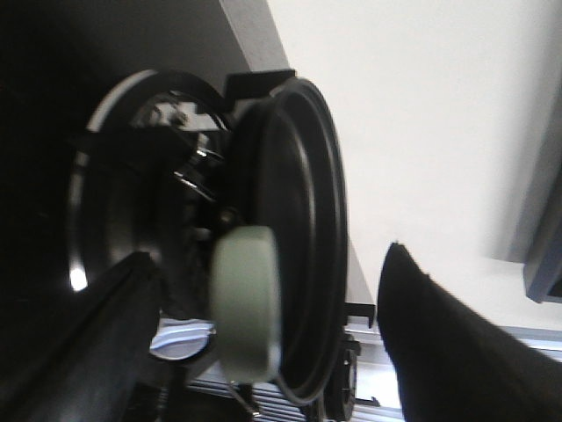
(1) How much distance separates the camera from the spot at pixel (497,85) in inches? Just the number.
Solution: 18.5
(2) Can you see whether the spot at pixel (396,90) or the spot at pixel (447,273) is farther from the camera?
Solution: spot at pixel (447,273)
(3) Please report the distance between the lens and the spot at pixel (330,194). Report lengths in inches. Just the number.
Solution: 11.8
